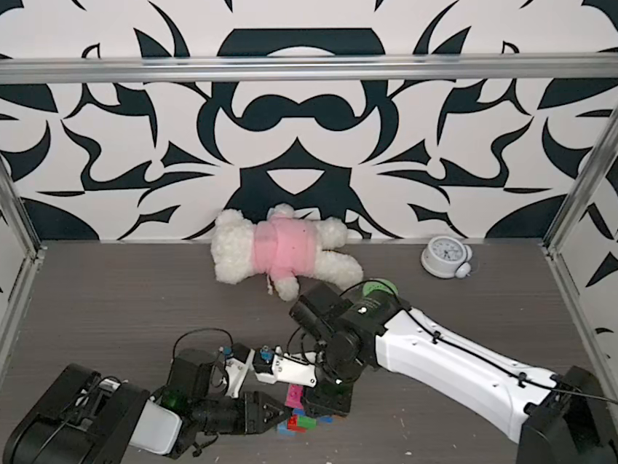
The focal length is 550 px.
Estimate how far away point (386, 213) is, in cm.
121.4
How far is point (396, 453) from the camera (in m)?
0.926
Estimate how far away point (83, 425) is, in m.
0.583
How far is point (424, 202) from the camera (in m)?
1.210
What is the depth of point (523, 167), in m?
1.139
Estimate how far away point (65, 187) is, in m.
1.169
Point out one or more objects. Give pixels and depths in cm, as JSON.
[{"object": "white small alarm clock", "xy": [447, 256], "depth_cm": 116.0}, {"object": "white plush toy pink shirt", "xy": [282, 246], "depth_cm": 109.8}]
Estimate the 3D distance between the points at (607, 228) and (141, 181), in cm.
94.6
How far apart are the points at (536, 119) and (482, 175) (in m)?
0.142
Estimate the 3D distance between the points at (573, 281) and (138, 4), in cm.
103.6
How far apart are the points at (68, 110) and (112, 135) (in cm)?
8.9
